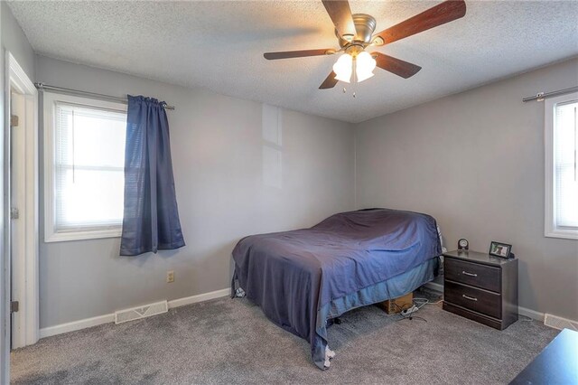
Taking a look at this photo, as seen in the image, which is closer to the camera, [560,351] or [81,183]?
[560,351]

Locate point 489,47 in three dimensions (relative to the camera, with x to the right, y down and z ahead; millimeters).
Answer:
(1615, -1170, 2131)

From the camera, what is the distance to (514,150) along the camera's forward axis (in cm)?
267

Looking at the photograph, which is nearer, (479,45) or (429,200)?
(479,45)

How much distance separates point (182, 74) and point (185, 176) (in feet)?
3.43

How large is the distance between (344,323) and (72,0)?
317cm

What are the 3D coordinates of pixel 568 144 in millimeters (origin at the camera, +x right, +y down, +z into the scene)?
(2540, -439, 2398)

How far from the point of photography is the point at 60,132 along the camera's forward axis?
2348mm

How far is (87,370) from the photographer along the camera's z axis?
184 cm

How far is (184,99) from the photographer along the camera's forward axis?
116 inches

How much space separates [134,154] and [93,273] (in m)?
1.17

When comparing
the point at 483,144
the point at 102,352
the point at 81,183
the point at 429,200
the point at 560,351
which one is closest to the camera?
the point at 560,351

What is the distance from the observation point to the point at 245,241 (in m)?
2.99

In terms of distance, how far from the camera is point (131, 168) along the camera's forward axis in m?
2.54

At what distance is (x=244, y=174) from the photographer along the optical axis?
10.9 feet

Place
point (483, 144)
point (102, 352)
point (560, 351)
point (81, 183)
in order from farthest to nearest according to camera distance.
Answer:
point (483, 144) > point (81, 183) > point (102, 352) > point (560, 351)

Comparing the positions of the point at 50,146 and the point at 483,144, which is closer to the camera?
the point at 50,146

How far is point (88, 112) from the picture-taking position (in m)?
2.48

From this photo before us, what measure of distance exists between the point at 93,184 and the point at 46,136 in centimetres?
52

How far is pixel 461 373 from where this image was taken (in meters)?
1.79

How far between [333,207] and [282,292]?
218 centimetres

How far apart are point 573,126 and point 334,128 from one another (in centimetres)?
262

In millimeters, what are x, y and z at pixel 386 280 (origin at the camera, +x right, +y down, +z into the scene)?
(885, 803, 2406)
